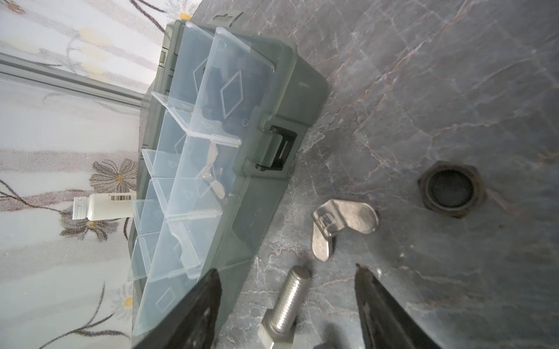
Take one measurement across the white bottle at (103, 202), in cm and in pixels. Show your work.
True span ≈ 5.0 cm
Edges: (103, 193), (105, 219)
Apparent span = sqrt((105 - 103)^2 + (219 - 193)^2) = 26 px
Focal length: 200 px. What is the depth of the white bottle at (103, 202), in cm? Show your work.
Distance = focal length * true span / apparent span = 200 * 5.0 / 26 = 38.5 cm
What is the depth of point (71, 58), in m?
0.420
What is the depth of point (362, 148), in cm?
11.8
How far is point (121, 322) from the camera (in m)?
0.465
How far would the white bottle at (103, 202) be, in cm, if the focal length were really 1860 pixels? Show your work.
Distance = focal length * true span / apparent span = 1860 * 5.0 / 26 = 357.7 cm
